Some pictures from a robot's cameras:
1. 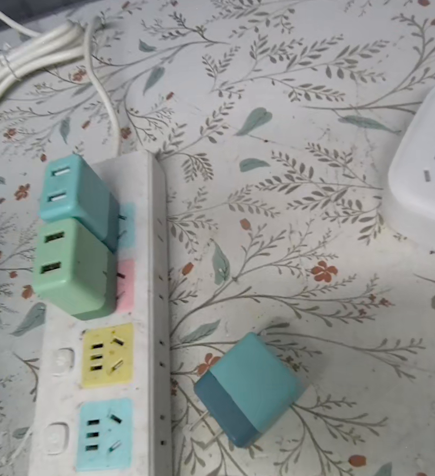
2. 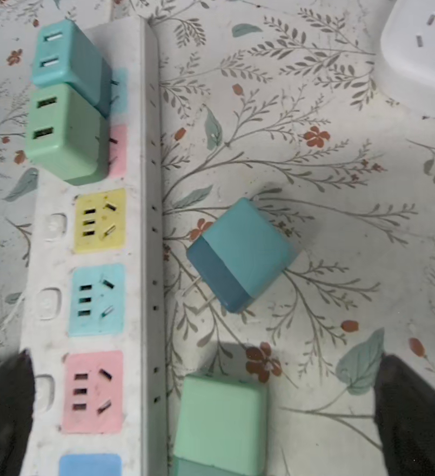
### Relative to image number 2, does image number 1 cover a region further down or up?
up

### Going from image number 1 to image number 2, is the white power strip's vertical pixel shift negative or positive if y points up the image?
positive

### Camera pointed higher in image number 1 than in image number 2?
yes

